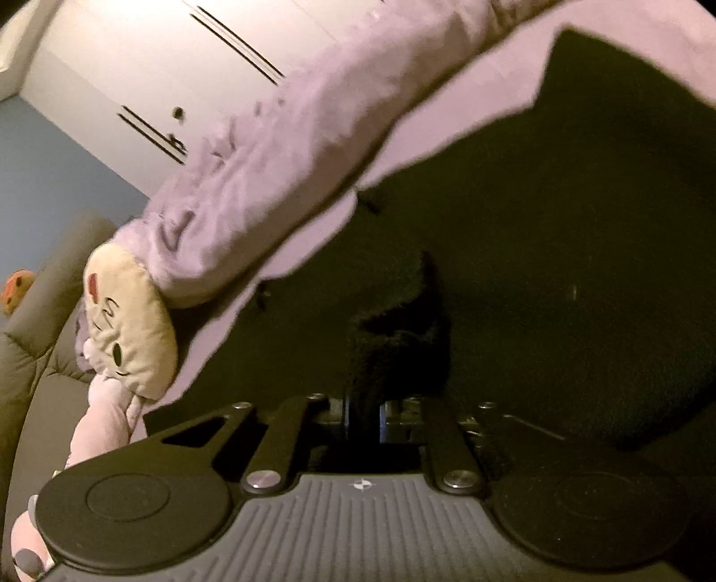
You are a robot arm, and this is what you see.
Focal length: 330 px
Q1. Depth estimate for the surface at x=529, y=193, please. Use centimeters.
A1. ~17 centimeters.

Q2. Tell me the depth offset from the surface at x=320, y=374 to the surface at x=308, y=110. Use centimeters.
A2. ~14 centimeters.

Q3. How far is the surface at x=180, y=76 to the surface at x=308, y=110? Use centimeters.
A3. ~186 centimeters.

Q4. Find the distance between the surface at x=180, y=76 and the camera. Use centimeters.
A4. ~144 centimeters.

